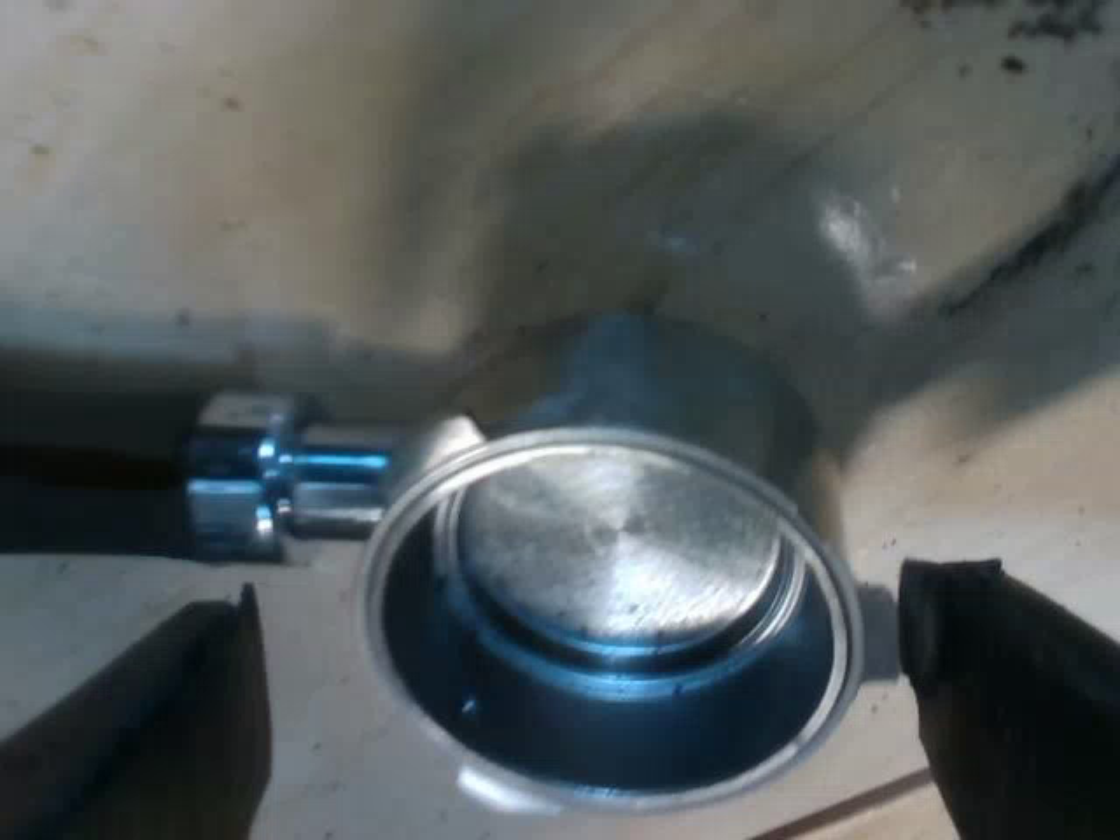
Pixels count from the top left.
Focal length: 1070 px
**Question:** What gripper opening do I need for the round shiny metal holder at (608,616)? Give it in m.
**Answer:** Around 0.057 meters.

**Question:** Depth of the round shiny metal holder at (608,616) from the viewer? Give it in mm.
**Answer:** Around 143 millimeters.

